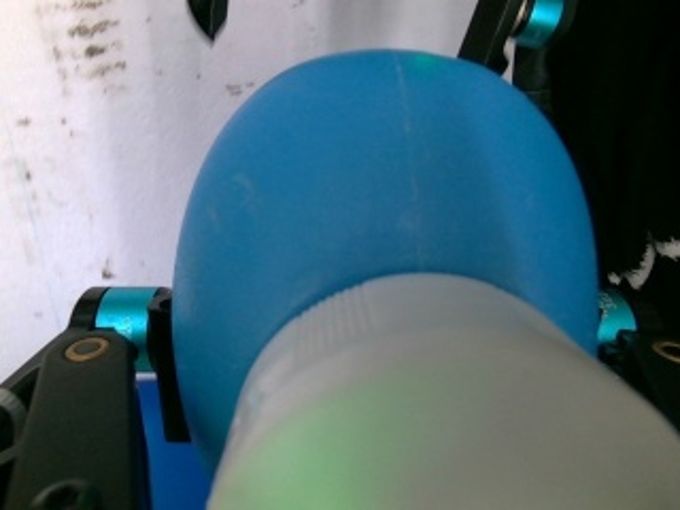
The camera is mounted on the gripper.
<question>Estimate the distance from the camera to point (168, 341). Give it in millimeters. Use a full sentence.</question>
<answer>In this image, the depth of point (168, 341) is roughly 97 mm.</answer>
<question>Please report the distance between the lens and the bottle at (383, 213). Give it in millimeters. Use a full sentence.</question>
<answer>Seen from the camera, the bottle at (383, 213) lies at a depth of 78 mm.</answer>
<question>How much farther off is point (9, 239) than point (630, 345) (millimeters)? Use a full sentence.</question>
<answer>From the camera, point (9, 239) is more distant than point (630, 345) by 189 mm.</answer>
